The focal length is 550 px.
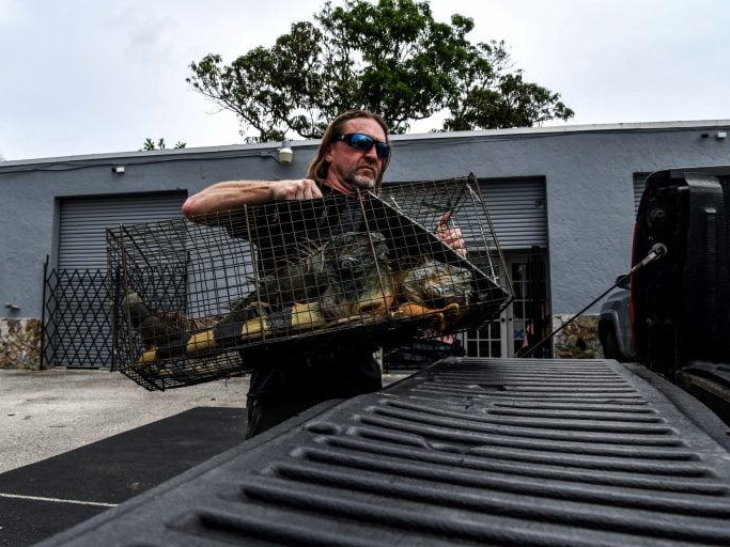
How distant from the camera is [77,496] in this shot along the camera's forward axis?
3381mm

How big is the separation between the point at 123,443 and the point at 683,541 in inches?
193

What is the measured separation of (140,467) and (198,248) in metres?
2.77

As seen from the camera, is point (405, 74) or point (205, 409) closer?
point (205, 409)

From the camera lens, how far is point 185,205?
177cm

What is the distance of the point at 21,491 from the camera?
3434 mm

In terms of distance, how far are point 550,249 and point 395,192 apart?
738 centimetres

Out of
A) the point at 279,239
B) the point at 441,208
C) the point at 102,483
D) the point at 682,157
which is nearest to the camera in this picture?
the point at 279,239

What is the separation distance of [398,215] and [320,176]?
713mm

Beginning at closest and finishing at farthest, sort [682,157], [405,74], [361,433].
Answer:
[361,433] < [682,157] < [405,74]

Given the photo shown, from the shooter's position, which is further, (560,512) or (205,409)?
(205,409)

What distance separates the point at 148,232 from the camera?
191 centimetres

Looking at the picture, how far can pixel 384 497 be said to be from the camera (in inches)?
31.5

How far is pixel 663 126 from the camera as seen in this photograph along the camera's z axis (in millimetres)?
8557

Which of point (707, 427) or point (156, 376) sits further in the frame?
point (156, 376)

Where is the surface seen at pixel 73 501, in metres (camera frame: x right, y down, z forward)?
(-1.73, 1.35, 3.28)

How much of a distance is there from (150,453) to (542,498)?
4.30 meters

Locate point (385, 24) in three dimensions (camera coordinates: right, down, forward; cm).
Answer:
(69, -848, 1878)

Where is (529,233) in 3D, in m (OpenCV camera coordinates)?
(2.73, -0.67, 9.18)

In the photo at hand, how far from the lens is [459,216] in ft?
8.85

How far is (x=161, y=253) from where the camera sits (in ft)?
6.67

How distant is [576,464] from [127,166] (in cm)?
1069

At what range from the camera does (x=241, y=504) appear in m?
0.74
